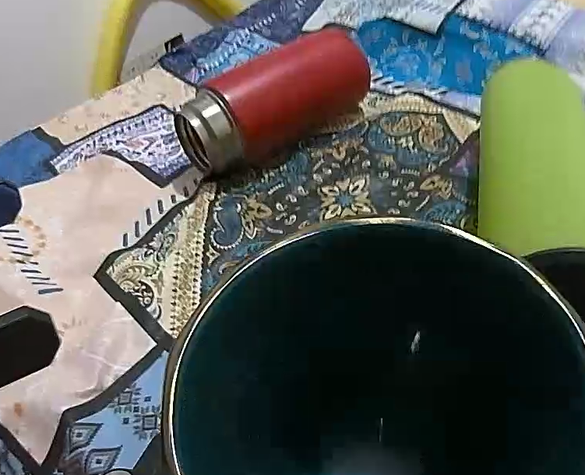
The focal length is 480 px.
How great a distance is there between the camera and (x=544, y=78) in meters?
0.22

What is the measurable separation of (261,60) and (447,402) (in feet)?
0.80

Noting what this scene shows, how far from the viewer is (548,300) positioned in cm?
8.0

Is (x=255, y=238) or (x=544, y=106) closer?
(x=544, y=106)

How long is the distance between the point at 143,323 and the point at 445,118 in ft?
0.75

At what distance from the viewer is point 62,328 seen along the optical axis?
0.23m

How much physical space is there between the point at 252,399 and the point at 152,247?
0.614ft

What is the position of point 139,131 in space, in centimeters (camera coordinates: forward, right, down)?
(54.9, -18.6, -12.7)

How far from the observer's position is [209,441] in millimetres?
82

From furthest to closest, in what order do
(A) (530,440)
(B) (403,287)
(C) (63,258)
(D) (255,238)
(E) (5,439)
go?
(C) (63,258) → (D) (255,238) → (E) (5,439) → (B) (403,287) → (A) (530,440)

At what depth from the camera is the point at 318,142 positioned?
31.1 centimetres

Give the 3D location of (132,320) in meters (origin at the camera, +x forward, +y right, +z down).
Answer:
(0.222, -0.078, 0.038)

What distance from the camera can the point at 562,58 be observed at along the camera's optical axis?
15.96 inches

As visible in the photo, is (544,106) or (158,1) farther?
(158,1)

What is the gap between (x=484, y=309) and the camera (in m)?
0.10

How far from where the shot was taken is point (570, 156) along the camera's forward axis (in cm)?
16.4

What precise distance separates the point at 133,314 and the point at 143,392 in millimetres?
45

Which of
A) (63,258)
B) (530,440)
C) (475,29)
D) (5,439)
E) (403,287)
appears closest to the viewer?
(530,440)

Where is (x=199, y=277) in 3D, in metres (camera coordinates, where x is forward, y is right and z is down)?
(0.239, -0.047, 0.019)

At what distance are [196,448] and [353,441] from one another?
0.05m

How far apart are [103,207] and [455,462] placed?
0.886 feet

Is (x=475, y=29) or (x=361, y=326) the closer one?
(x=361, y=326)

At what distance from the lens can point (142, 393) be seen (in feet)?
0.64
